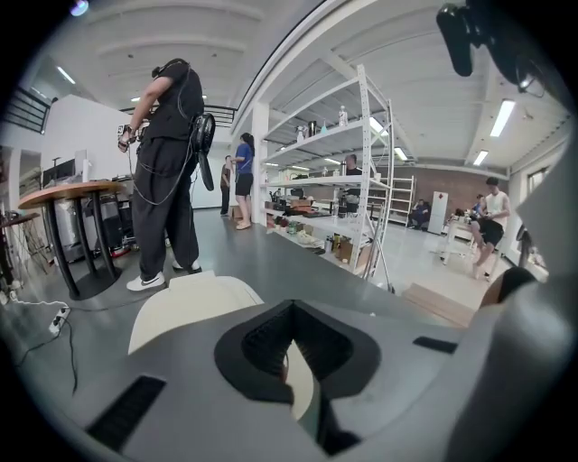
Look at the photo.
What's the distance from my viewpoint to the spot at pixel column 400, row 128?
[A] 5.10 metres [B] 2.36 metres
[B]
Which object, the spot at pixel column 215, row 141 or the spot at pixel column 368, row 152, has more distance to the camera?
[A] the spot at pixel column 368, row 152 [B] the spot at pixel column 215, row 141
[B]
how far away is the spot at pixel column 259, row 132 from the camera in this shot
[A] 3.27 metres [B] 2.13 metres
[B]
